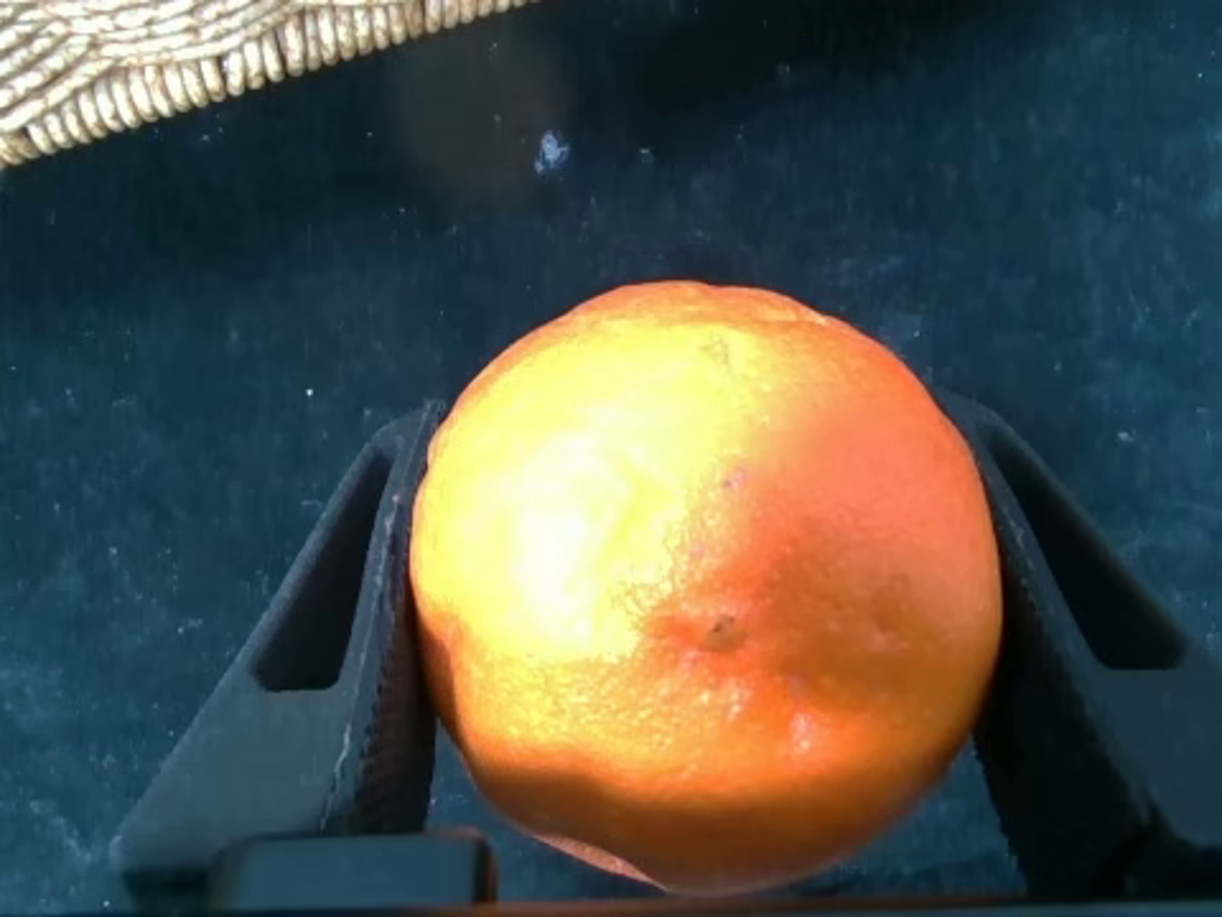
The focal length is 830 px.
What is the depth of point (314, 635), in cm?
8.7
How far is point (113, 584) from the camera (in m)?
0.14
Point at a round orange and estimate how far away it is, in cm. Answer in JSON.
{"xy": [709, 561], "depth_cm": 7.3}
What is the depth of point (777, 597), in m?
0.07
